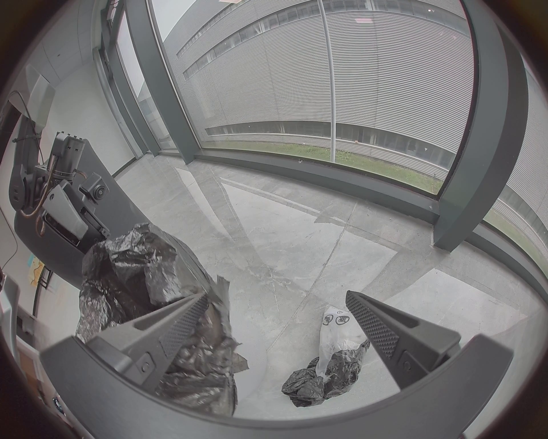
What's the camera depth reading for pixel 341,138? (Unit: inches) 16 inches
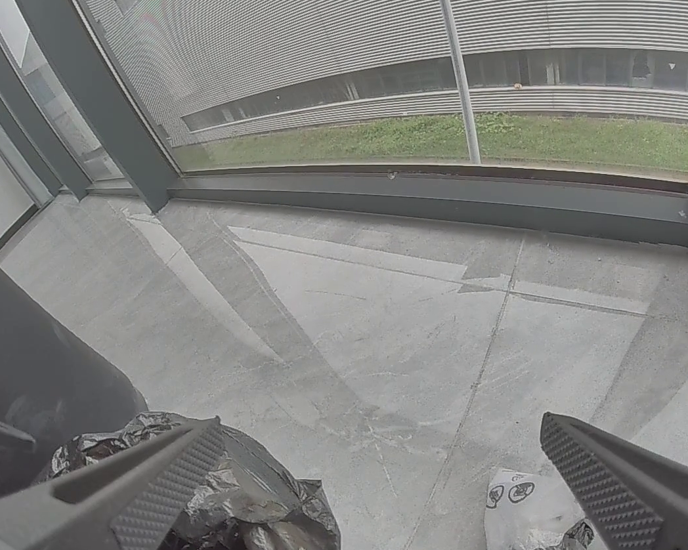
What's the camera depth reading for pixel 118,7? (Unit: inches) 24 inches
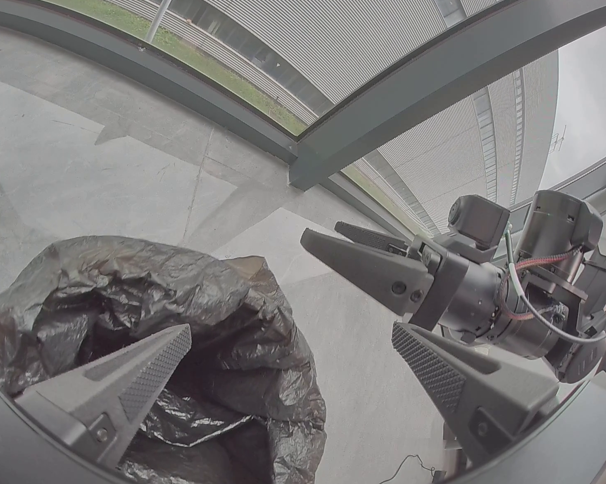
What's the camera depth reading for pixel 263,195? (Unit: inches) 19 inches
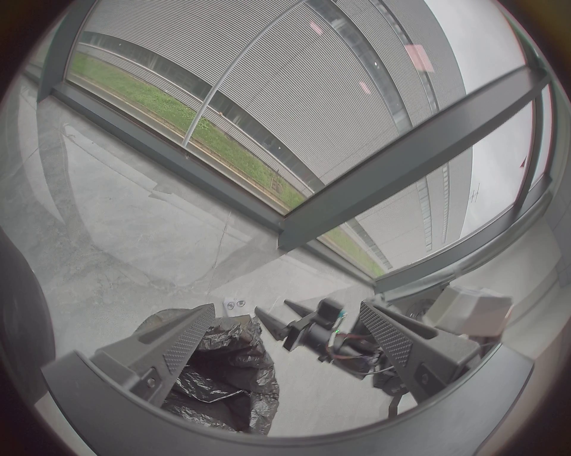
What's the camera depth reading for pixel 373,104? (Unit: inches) 17 inches
